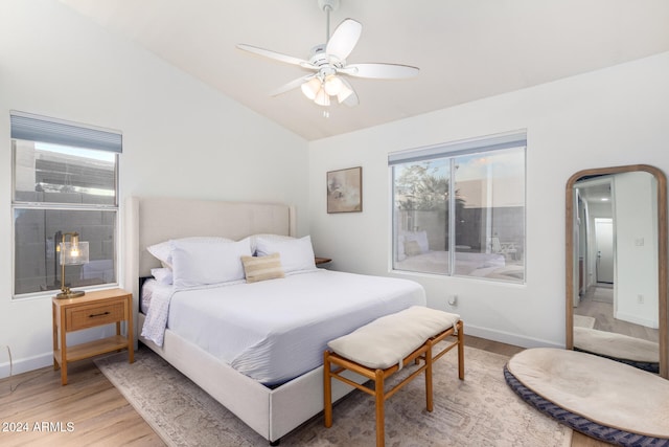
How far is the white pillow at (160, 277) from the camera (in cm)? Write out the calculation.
Edges: (151, 274), (172, 274)
Real size ≈ 18.6 cm
Apparent size = 172 − 151 = 21 px
Focal length ≈ 330 px
Distance from the camera = focal length × real size / apparent size = 330 × 18.6 / 21 = 292.3 cm
